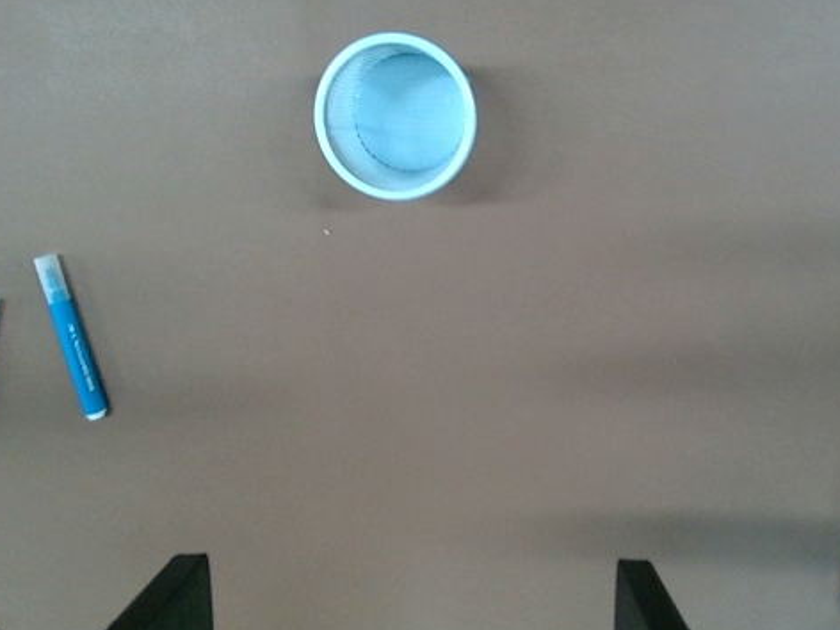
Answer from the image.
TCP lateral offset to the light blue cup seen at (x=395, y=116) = 3.5 cm left
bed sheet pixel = not in frame
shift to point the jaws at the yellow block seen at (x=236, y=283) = not in frame
